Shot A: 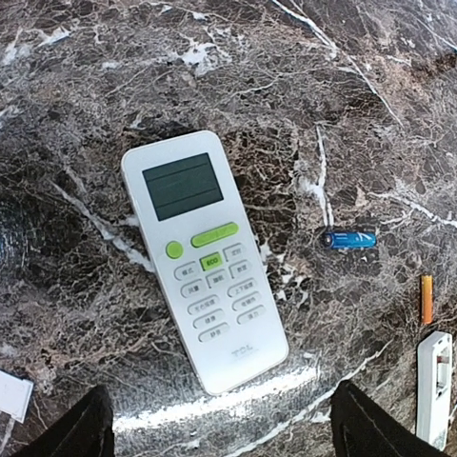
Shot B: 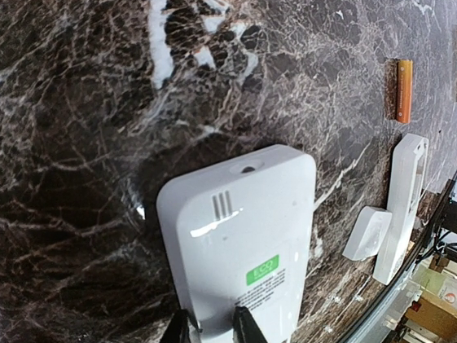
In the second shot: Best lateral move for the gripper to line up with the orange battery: right.
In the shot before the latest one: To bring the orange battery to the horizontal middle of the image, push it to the left.
